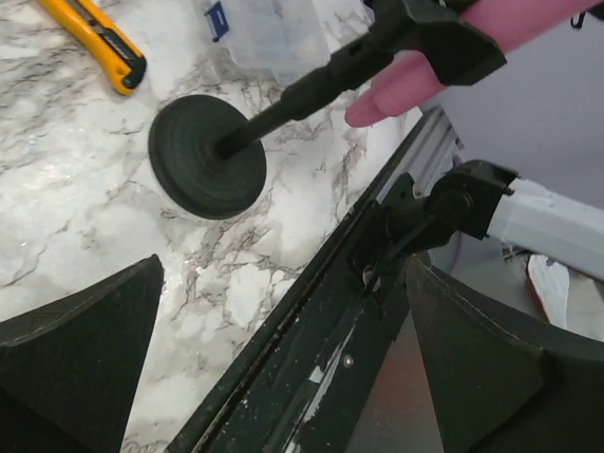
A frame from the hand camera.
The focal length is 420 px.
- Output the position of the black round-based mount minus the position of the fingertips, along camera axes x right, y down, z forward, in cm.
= (-6.6, -4.2, 18.8)
